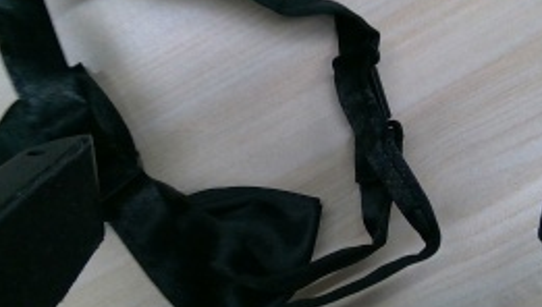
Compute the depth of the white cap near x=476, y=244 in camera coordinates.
not in this picture
Please report the distance between the lens and pixel x=538, y=287.
around 5.4 inches
Depth reading at pixel x=476, y=88?
around 5.5 inches
Using depth, how far is the thin looped strap near x=360, y=77 from pixel x=381, y=243?
around 2.0 inches
